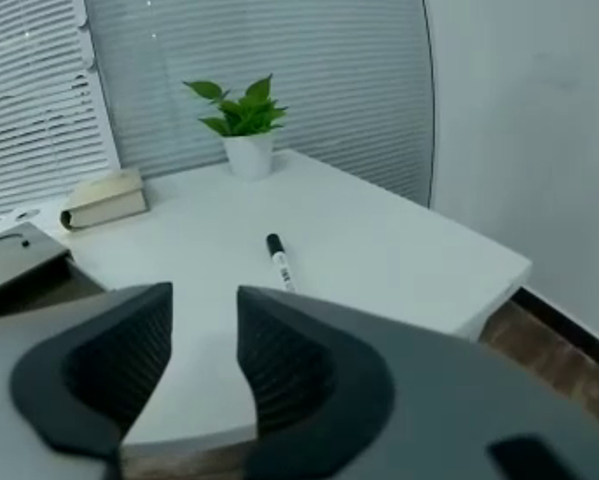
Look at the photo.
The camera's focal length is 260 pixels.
Give a pixel on a book, and its distance along the optical axis in mm.
Answer: (109, 199), 367 mm
Point to a marker, then give the depth in mm.
Answer: (276, 260), 281 mm
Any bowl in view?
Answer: No.
